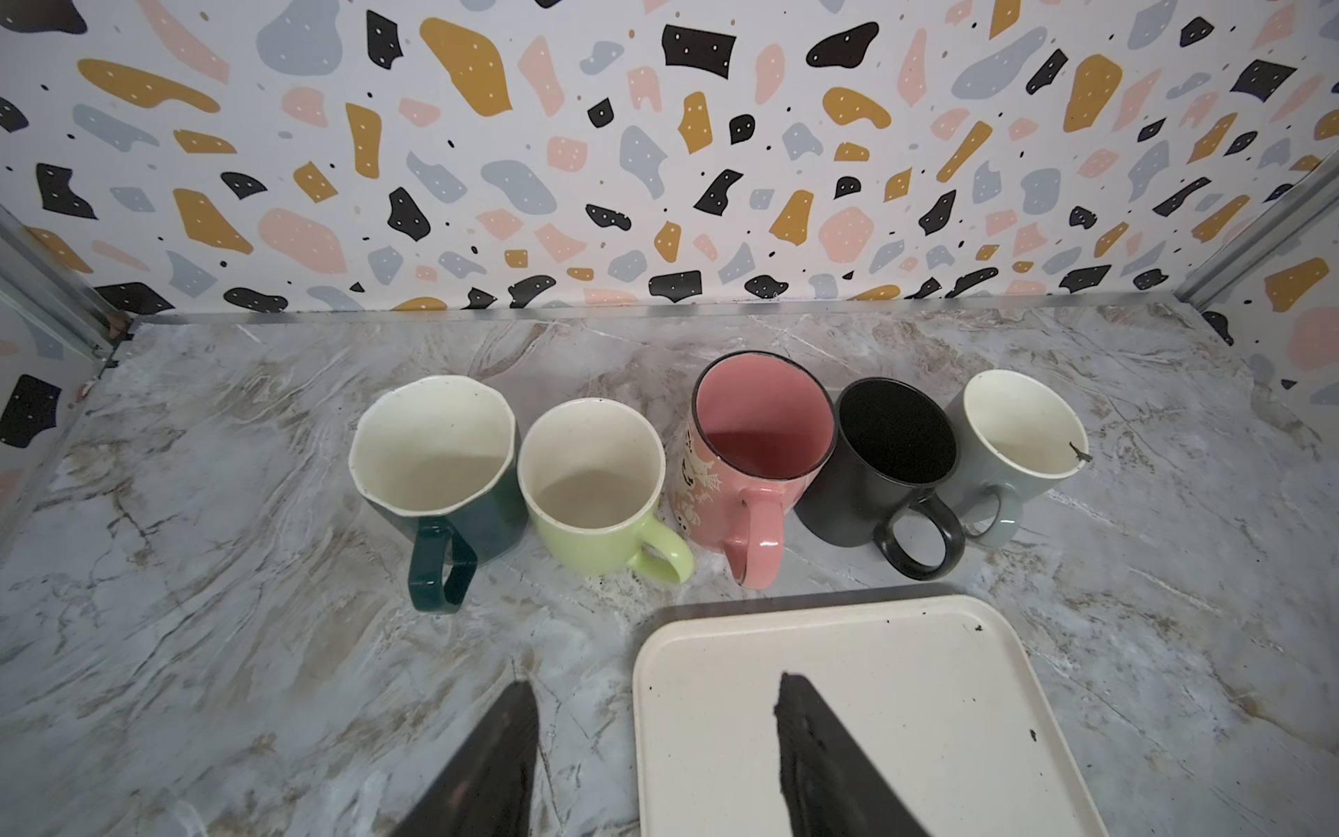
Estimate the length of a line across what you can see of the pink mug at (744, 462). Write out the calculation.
Real size ≈ 7.2 cm
Opposite edges: (685, 436), (804, 489)
Size in pixels = √((804 - 685)² + (489 - 436)²) = 130 px
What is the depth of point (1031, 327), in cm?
51.8
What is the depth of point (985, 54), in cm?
36.4
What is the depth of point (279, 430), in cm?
37.3
